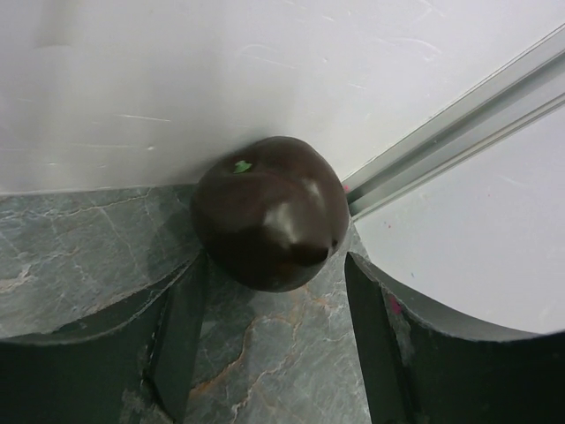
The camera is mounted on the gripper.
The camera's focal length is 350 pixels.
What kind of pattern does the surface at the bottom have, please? Marble-like veins
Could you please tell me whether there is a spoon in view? No, there isn't.
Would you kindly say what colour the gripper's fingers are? The gripper's fingers are black.
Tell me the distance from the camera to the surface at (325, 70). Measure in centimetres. The depth is 13.2 cm.
